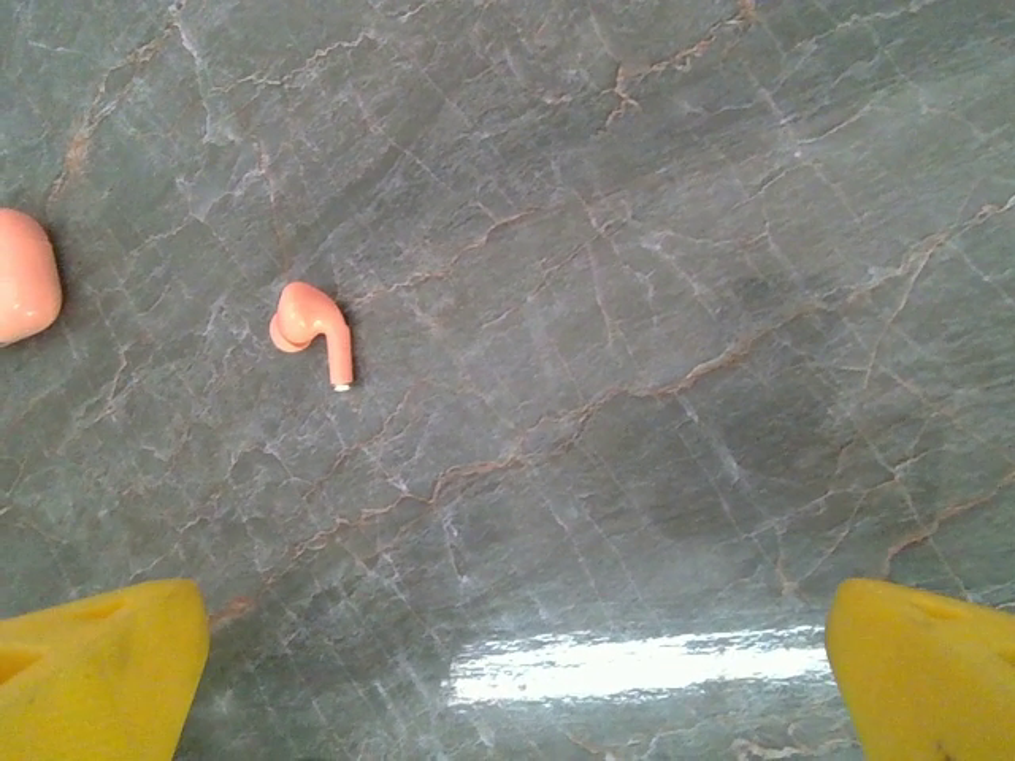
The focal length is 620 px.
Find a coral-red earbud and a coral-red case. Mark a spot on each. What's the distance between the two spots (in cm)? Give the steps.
Coral-red earbud: pixel (310, 333), depth ≈ 17.4 cm
Coral-red case: pixel (24, 278), depth ≈ 20.8 cm
Difference in the image plane ≈ 11.1 cm
Depth difference = 20.8 - 17.4 = 3.4 cm
Straight-line distance = √(difference in the image plane² + depth difference²) = √(11.1² + 3.4²) = 11.6 cm
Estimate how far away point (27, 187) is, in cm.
22.7
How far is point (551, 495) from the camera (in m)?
0.16
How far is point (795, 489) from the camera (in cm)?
13.8
